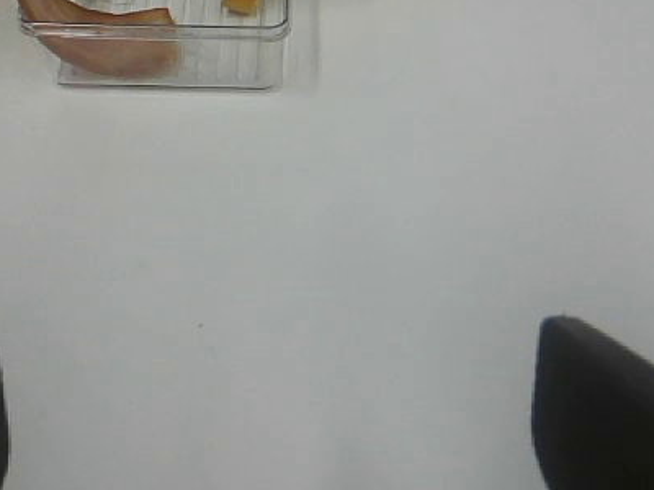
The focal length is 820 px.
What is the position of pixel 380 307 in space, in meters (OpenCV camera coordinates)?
(0.023, 0.027, 0.365)

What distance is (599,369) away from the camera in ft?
0.344

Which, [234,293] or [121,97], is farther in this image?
[121,97]

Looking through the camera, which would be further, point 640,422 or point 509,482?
point 509,482

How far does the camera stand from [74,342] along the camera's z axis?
0.348 metres

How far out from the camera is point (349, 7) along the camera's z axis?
45.7 cm

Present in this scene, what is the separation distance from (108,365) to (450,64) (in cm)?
23.6

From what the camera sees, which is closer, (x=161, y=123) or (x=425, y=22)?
(x=161, y=123)

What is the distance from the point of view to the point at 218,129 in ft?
1.342

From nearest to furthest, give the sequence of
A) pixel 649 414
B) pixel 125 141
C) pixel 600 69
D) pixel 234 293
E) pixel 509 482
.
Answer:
pixel 649 414 → pixel 509 482 → pixel 234 293 → pixel 125 141 → pixel 600 69

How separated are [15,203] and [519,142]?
24.8 cm

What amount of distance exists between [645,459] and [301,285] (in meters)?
0.275

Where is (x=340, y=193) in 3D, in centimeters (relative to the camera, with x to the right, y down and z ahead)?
(0.7, -2.5, 39.4)

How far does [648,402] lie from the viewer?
0.097 meters

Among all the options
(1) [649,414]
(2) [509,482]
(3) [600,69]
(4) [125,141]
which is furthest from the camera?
(3) [600,69]

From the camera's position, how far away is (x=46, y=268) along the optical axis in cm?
36.5

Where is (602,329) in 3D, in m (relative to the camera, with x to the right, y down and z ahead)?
(0.117, 0.035, 0.367)

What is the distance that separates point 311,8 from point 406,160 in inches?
4.52

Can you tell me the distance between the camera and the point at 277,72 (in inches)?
16.62

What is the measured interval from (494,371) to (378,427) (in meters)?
0.055

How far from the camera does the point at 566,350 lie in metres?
0.113

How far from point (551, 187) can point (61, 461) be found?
252mm

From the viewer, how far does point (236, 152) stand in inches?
15.85
